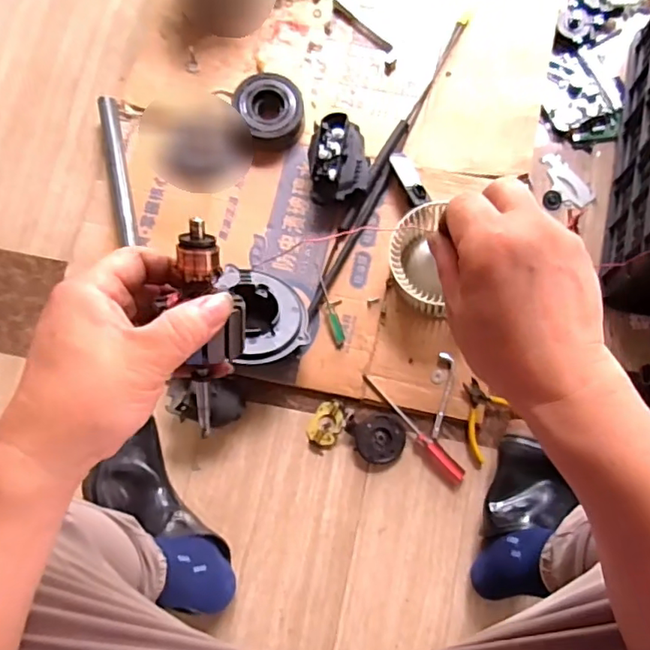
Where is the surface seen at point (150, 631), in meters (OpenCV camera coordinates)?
(-0.117, 0.207, 0.361)

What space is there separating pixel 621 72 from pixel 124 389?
0.960 meters

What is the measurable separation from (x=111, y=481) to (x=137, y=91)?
2.006 ft

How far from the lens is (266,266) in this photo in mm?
848

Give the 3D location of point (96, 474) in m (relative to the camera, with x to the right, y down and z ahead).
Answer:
(-0.277, 0.187, 0.689)

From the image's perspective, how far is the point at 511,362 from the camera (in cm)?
26.3

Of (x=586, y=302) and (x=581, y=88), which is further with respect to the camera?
(x=581, y=88)

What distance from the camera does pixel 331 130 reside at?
0.834m

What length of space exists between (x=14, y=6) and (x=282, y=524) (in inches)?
37.71

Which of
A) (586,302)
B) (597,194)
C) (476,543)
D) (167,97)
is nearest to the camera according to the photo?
(586,302)

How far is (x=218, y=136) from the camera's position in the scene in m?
0.927

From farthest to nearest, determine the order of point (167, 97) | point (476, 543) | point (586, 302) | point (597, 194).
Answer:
1. point (167, 97)
2. point (597, 194)
3. point (476, 543)
4. point (586, 302)

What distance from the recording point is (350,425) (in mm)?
759

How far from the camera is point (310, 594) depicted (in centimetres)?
71.4

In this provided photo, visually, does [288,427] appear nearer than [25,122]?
Yes

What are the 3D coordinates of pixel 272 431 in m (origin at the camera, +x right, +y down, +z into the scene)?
(-0.073, 0.154, 0.780)

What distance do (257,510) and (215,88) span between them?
0.654 m

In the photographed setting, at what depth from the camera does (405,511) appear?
2.407 feet

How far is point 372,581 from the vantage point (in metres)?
0.713

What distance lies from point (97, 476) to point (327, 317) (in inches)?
14.31

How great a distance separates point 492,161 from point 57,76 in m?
0.705

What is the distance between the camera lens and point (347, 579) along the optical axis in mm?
717
